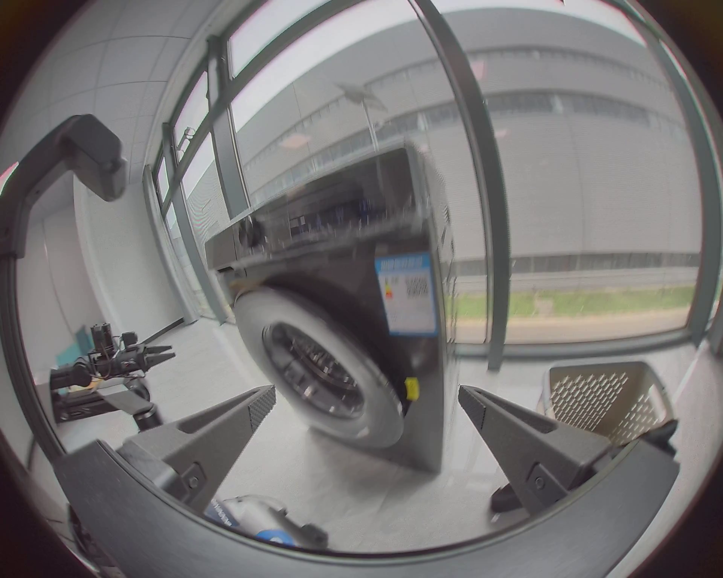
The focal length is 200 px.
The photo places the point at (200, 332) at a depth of 219.1 cm.
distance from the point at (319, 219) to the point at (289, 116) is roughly 110.4 cm
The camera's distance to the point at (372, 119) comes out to 67.8 cm.
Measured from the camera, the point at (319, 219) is 24.0 cm away.
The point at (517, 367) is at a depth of 72.8 cm.
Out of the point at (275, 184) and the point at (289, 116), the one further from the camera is the point at (275, 184).
